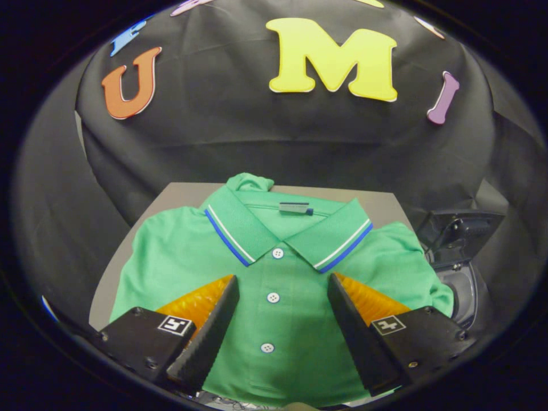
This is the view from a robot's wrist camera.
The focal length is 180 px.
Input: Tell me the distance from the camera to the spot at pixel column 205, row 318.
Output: Approx. 79 millimeters
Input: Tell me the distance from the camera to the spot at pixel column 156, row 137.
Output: Approx. 492 millimeters
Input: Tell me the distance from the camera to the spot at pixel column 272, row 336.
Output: Approx. 98 millimeters
